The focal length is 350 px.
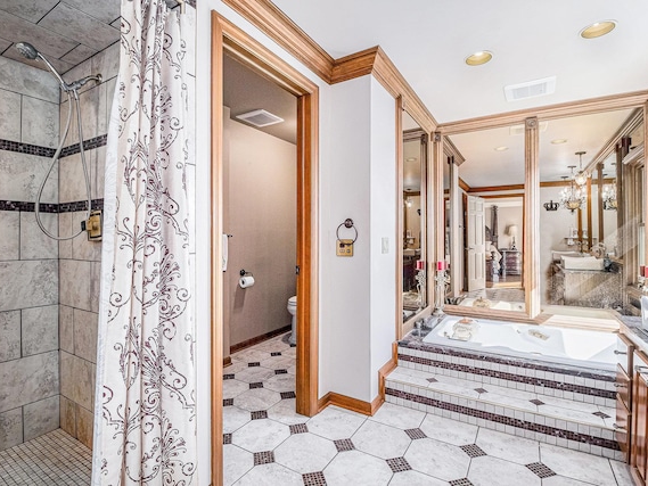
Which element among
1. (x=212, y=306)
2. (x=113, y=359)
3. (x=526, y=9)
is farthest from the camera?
(x=526, y=9)

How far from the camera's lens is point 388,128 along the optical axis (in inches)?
110

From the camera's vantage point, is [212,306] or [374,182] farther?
[374,182]

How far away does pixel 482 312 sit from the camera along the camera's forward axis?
4.00m

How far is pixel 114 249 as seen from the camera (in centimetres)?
123

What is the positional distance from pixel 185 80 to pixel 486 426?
2731 millimetres

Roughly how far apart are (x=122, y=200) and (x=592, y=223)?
4378 millimetres

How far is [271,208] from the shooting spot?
4.43 m

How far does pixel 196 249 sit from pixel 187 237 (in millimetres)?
214

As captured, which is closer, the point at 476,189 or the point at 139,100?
the point at 139,100

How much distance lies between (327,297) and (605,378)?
196cm

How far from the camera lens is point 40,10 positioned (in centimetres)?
161

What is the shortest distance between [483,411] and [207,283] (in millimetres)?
2034

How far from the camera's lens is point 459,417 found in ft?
8.04

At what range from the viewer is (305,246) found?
2.50 meters

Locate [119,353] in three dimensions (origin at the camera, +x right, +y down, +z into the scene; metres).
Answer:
(-0.73, 0.39, 1.21)

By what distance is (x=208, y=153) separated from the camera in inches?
67.2

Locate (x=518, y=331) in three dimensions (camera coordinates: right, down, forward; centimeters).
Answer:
(196, 90, 353)

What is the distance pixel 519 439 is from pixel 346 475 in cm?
118

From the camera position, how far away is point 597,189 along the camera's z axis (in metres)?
3.72

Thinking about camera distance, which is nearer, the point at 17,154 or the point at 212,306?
the point at 212,306

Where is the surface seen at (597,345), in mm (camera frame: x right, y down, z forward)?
(2488, 934, 3196)

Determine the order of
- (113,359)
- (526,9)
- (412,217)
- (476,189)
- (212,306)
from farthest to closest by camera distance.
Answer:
(476,189) > (412,217) > (526,9) > (212,306) > (113,359)
